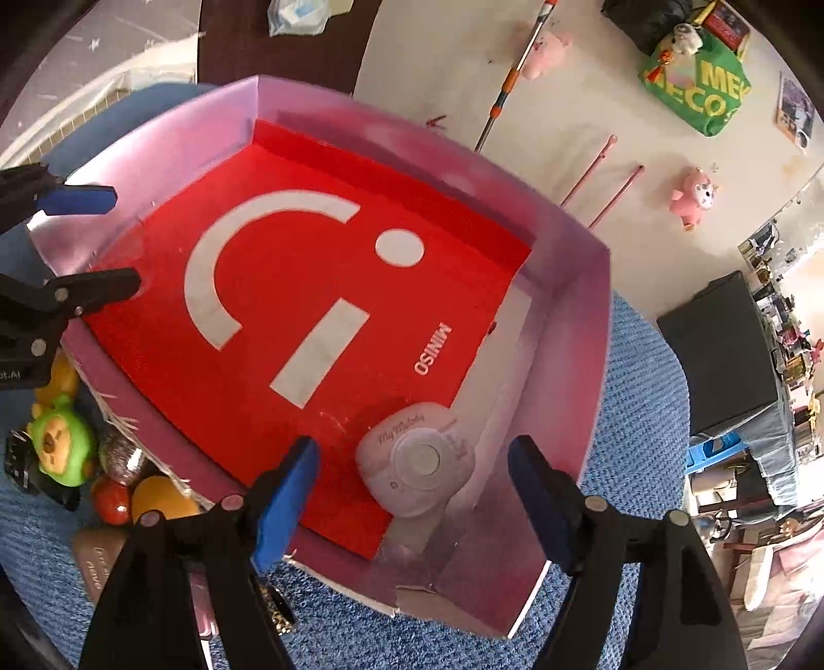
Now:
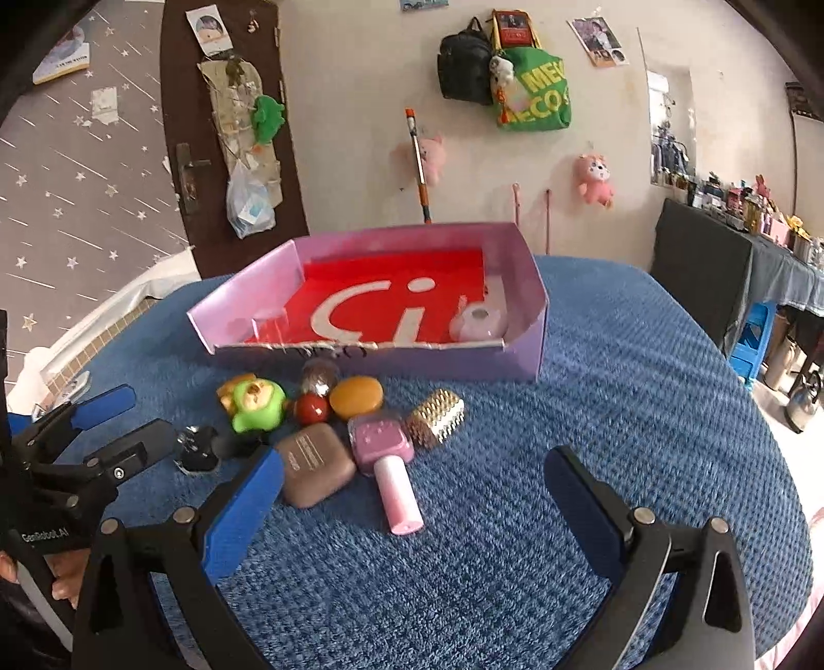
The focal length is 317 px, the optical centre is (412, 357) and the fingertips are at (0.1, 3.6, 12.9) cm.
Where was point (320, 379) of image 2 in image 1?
[124, 458]
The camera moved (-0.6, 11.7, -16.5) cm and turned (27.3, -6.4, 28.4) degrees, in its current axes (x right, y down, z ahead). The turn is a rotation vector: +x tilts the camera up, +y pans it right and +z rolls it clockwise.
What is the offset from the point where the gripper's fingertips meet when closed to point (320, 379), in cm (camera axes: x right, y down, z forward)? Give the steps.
Match in image 1: (124, 458)
Lens distortion: too large to triangulate
Depth by eye ≈ 21.9 cm
Right of the camera ≈ -6.6 cm
Down from the camera ≈ 1.6 cm
Offset = (right, down, depth) - fingertips = (-6.6, 1.6, 21.9) - (0.1, 3.6, 12.9) = (-6.7, -2.0, 9.0) cm
Between the fingers? no
